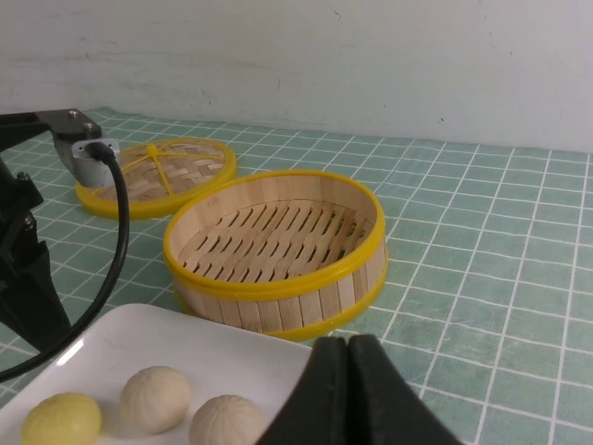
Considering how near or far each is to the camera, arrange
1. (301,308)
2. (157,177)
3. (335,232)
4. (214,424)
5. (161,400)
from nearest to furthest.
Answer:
1. (214,424)
2. (161,400)
3. (301,308)
4. (335,232)
5. (157,177)

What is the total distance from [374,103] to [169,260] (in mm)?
497

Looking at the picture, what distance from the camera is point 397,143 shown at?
0.89 m

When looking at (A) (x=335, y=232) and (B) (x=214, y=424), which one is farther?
(A) (x=335, y=232)

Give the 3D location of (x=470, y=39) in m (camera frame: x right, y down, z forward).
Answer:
(0.243, -0.256, 0.780)

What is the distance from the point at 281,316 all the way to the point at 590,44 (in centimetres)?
53.7

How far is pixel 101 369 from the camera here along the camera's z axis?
50.5cm

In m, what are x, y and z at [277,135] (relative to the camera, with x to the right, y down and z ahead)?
(-0.034, -0.153, 0.995)

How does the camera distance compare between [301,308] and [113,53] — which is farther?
[113,53]

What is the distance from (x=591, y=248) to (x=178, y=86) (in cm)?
79.1

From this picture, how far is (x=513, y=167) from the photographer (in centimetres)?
77.1

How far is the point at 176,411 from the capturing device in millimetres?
436

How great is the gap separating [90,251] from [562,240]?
563 millimetres

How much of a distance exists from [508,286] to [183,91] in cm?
75.4

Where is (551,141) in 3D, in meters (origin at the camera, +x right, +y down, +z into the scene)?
(0.367, -0.116, 0.796)

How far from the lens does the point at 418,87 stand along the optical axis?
85.3 centimetres

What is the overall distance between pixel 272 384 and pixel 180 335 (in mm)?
110

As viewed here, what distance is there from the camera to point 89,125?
1.164 feet

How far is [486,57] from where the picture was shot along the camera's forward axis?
781mm

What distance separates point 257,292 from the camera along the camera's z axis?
1.620 feet

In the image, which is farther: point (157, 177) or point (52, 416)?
point (157, 177)

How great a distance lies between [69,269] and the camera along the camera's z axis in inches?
27.08

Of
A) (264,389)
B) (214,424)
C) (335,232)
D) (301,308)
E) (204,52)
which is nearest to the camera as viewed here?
(214,424)
